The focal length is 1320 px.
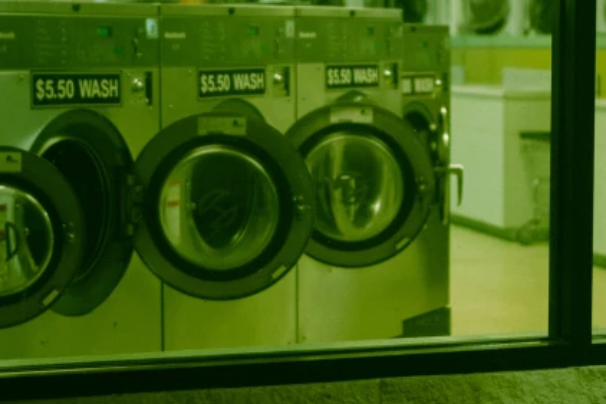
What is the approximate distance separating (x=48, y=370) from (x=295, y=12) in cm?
199

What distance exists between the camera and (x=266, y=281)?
4.02 meters

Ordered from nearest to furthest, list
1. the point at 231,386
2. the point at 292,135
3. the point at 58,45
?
the point at 231,386, the point at 58,45, the point at 292,135

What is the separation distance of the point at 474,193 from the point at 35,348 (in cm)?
523

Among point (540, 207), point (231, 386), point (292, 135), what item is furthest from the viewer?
point (540, 207)

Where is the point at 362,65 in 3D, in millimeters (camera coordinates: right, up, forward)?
(215, 493, 4751)

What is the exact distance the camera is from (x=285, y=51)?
4404 millimetres

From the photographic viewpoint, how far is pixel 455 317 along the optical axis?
496cm

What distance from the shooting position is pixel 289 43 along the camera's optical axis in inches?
174

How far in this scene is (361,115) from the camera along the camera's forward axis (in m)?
4.64

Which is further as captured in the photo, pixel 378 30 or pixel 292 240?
pixel 378 30

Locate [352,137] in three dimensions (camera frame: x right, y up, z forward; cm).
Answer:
(17, 23, 464)

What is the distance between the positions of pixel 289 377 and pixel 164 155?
123 cm

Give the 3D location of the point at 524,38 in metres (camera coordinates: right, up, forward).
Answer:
(1.77, 1.31, 10.41)

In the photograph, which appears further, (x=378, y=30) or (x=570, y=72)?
(x=378, y=30)

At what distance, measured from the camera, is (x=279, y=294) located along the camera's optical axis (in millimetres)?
4417

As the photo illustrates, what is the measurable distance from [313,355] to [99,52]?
138 centimetres

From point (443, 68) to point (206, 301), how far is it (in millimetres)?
1909

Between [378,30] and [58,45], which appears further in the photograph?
[378,30]

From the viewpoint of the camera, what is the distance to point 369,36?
4.77m

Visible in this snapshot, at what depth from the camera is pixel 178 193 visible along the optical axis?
3928 mm

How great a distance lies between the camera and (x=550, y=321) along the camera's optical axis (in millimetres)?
3017

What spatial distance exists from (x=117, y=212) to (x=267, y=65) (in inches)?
31.8
